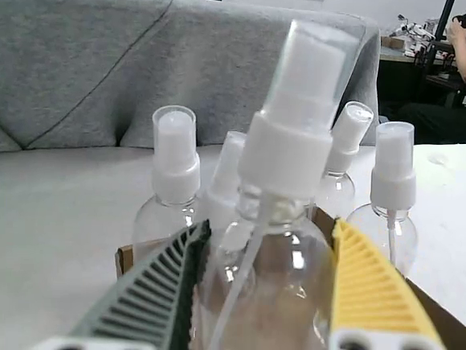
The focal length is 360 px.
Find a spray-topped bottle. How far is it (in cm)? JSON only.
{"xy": [336, 192], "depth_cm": 22.8}
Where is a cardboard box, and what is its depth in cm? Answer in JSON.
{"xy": [457, 337], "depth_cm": 19.4}
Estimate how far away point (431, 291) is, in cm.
28.6
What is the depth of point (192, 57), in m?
0.293
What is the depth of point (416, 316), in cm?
8.1
